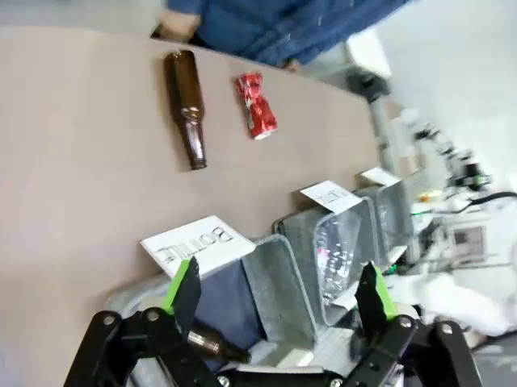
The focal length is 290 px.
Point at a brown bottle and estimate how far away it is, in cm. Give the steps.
Pixel: (183, 88)
Endpoints: (172, 113), (204, 107)
Span in pixels = √((204 − 172)² + (113 − 107)²) = 33 px
Physical span ≈ 5.1 cm
Depth = focal length × physical span ÷ span in pixels = 290 × 5.1 ÷ 33 = 44.8 cm
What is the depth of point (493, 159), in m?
2.553
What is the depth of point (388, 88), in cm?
323.2
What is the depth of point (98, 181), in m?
0.350
